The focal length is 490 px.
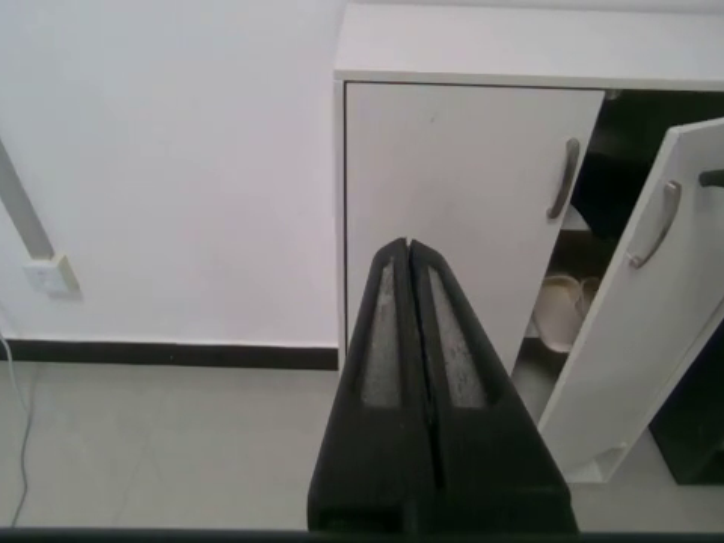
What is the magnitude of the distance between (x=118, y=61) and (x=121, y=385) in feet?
2.533

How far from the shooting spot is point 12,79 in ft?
2.672

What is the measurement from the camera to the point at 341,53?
0.519 m

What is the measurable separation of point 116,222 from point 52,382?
20.29 inches

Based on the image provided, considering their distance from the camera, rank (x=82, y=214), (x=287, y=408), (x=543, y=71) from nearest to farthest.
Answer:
(x=543, y=71), (x=82, y=214), (x=287, y=408)

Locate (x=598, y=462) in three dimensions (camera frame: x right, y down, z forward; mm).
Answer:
(514, 416, 1058)

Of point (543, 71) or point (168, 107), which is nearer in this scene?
point (543, 71)

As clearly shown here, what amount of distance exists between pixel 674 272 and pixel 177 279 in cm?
92.7

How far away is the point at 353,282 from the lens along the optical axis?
0.645 metres

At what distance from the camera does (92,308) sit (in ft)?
3.752

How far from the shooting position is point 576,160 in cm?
54.7

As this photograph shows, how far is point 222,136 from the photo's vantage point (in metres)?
0.872

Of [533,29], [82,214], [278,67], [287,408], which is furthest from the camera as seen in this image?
[287,408]

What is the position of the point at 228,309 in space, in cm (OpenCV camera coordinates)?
(-30.8, 8.9, 113.9)

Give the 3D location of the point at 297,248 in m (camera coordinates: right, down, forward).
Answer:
(-0.133, -0.048, 1.024)

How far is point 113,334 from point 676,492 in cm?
134.0

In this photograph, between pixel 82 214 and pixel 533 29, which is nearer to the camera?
pixel 533 29

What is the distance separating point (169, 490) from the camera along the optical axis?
1.036m

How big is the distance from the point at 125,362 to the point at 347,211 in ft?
3.033

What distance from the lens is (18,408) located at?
3.821 ft

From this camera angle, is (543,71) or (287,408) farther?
(287,408)

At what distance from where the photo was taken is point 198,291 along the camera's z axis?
1106mm

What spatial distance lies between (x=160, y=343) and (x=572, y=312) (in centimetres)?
93.4
